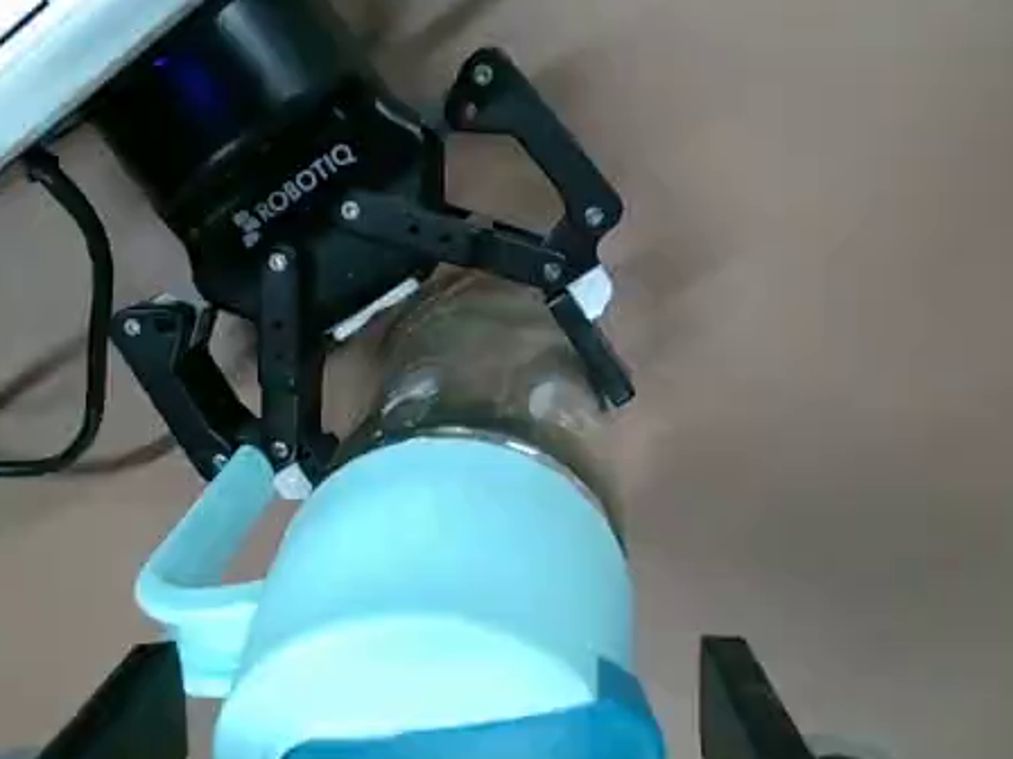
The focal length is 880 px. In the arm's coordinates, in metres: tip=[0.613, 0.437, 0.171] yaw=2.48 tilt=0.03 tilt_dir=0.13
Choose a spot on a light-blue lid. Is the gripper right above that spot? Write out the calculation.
Light-blue lid: pixel (426, 699)
Going straight down, the gripper lands at: (447, 647)
Gap right in the image ≈ 0.000 m
Gap up in the image ≈ 0.011 m (measured in the arm's xy plane; from this camera angle, the point appears below the landing spot)
Image right, in the arm's axes = (cos(yaw), sin(yaw)) = (cos(2.48), sin(2.48)) = (-0.789, 0.614)
Image up, in the arm's axes = (-sin(yaw), cos(yaw)) = (-0.614, -0.789)
Move = gap right × image right + gap up × image up = 0.000 × (-0.789, 0.614) + 0.011 × (-0.614, -0.789) = (-0.007, -0.009) m
Goal = tip + move = (0.613, 0.437) + (-0.007, -0.009) = (0.606, 0.428) m
Length of the move = √((-0.007)² + (-0.009)²) = 0.011 m
Lined up (within 0.02 m)? 0.011 < 0.02, so yes
